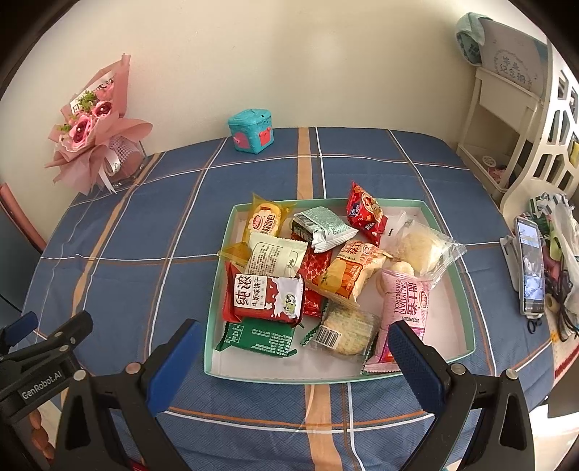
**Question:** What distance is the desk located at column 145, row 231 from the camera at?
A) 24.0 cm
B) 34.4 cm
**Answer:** B

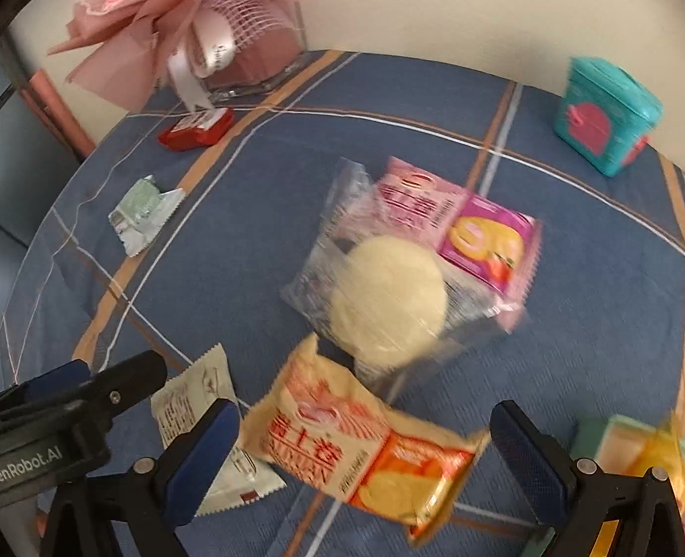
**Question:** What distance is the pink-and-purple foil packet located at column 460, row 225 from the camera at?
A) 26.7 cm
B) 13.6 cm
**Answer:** B

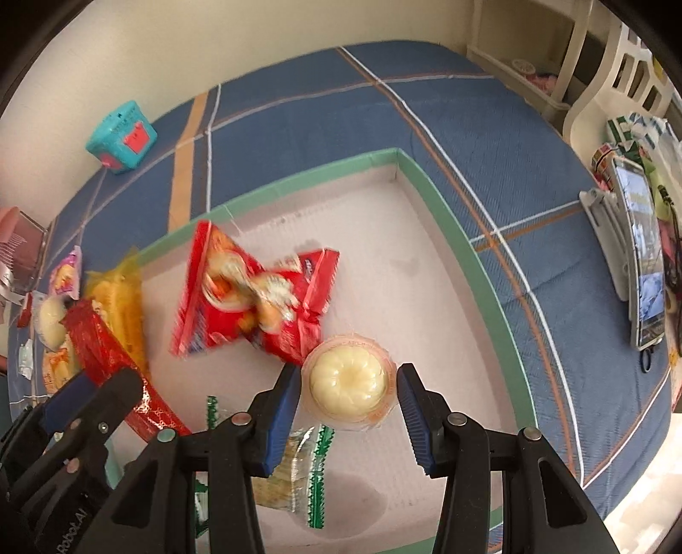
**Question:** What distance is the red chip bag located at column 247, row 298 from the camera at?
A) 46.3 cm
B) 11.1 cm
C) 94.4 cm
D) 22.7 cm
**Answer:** B

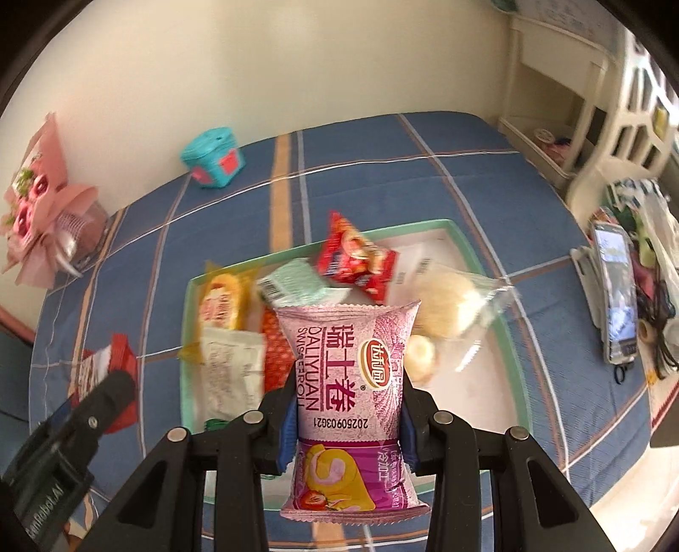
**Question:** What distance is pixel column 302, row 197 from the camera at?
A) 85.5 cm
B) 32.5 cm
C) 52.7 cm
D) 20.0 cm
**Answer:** B

